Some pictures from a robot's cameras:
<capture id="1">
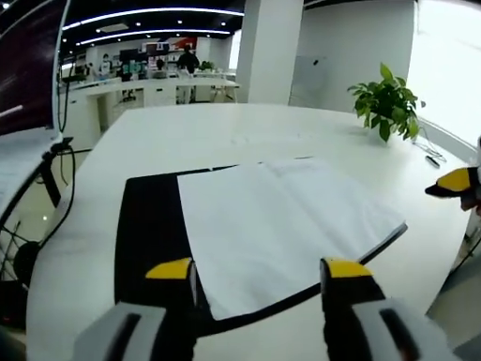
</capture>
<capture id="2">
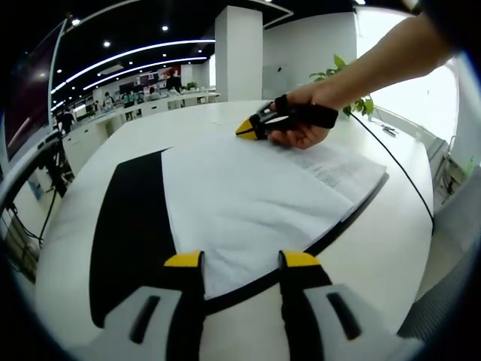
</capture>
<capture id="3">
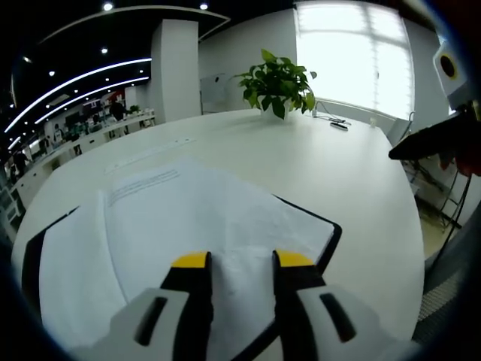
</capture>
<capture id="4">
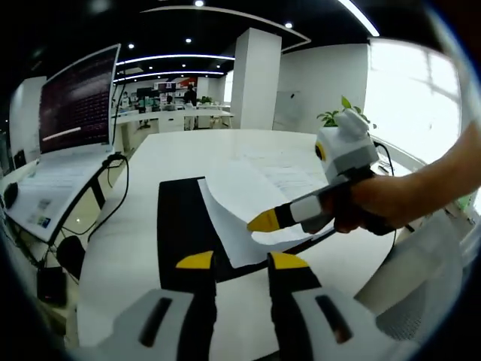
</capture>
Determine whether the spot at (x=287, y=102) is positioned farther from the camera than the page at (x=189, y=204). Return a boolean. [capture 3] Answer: True
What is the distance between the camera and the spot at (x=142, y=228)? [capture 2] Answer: Roughly 141 millimeters.
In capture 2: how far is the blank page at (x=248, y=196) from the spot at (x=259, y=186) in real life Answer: Roughly 22 millimeters.
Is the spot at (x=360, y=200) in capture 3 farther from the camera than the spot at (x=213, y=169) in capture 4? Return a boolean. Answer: False
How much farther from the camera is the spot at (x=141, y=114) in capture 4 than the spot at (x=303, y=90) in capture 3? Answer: 1703 millimeters.
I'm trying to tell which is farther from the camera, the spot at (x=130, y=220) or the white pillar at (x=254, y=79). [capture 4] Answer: The white pillar at (x=254, y=79).
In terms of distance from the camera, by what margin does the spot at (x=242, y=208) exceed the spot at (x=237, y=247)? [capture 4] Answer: Roughly 98 millimeters.
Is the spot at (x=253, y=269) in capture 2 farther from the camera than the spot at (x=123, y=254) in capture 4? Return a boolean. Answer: False
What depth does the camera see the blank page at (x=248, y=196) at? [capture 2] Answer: Roughly 180 millimeters.
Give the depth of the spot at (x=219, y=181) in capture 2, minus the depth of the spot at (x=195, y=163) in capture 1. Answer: -236 millimeters.
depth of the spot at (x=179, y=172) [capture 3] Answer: Roughly 255 millimeters.
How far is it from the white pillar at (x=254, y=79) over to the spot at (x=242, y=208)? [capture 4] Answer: Roughly 2949 millimeters.
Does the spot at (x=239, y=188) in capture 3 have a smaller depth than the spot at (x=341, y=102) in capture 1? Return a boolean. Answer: True
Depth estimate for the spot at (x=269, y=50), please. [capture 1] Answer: Roughly 2428 millimeters.
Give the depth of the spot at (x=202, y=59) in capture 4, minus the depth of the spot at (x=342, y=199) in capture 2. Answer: 4655 millimeters.
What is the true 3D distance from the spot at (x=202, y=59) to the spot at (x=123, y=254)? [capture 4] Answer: Roughly 6903 millimeters.
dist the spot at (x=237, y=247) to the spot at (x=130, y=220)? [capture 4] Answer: Roughly 232 millimeters.
